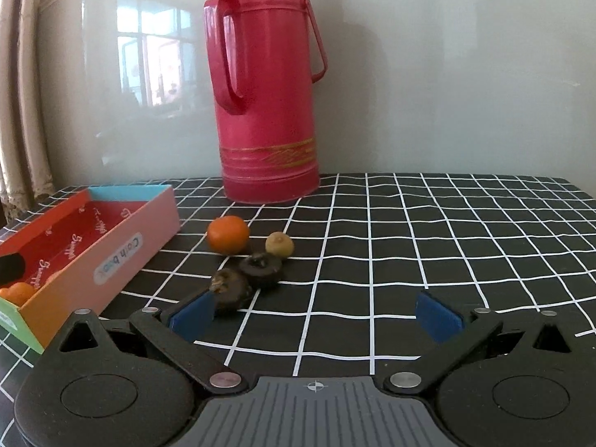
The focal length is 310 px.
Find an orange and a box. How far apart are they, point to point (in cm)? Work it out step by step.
Orange: pixel (228, 232), depth ≈ 28.8 cm
Box: pixel (102, 244), depth ≈ 22.1 cm
Difference in the image plane ≈ 10.2 cm
Depth difference = 28.8 − 22.1 = 6.7 cm
Distance = √(difference in the image plane² + depth difference²) = √(10.2² + 6.7²) = 12.2 cm
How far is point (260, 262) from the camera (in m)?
0.25
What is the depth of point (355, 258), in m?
0.29
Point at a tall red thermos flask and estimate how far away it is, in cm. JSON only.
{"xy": [257, 19], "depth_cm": 32.0}
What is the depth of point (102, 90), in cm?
53.1
